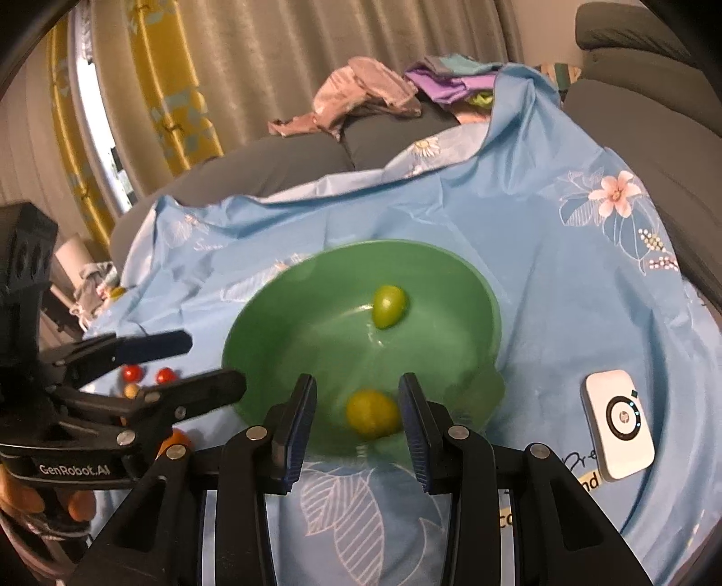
> Do you think pixel (121, 329) or pixel (157, 366) is closer to the camera?
pixel (157, 366)
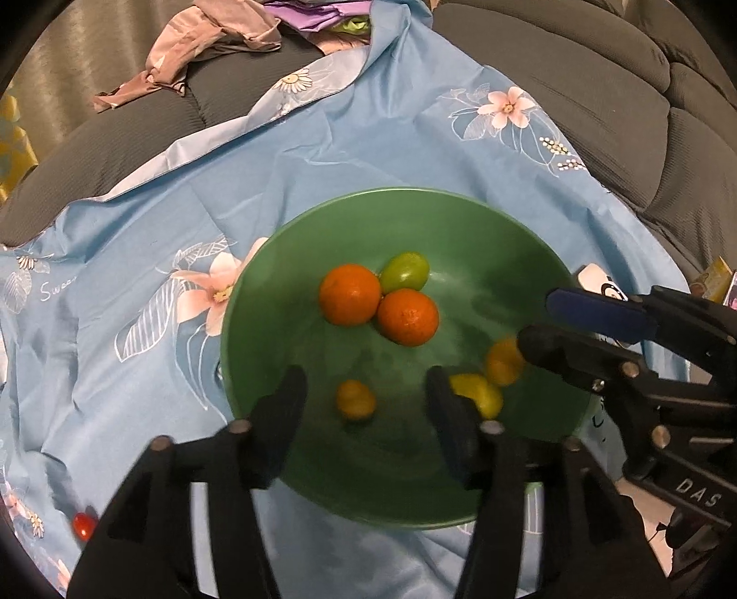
> Do you think pixel (501, 456) or pixel (180, 188) is closer to the camera?
pixel (501, 456)
